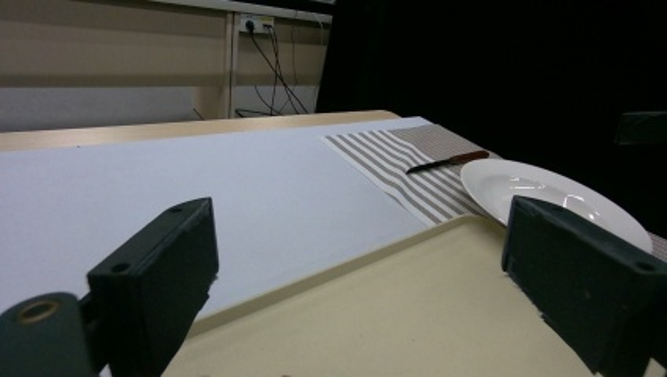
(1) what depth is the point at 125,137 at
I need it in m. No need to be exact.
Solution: 0.44 meters
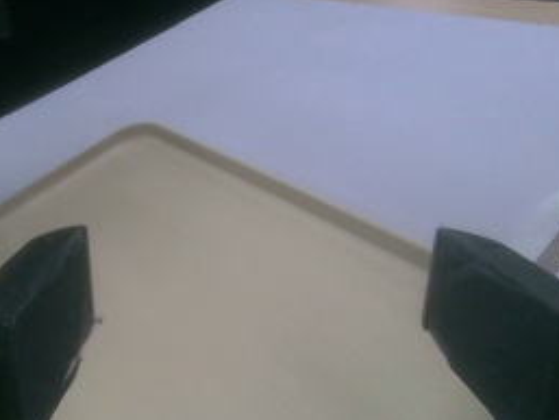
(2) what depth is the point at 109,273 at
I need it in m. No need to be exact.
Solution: 0.29 meters
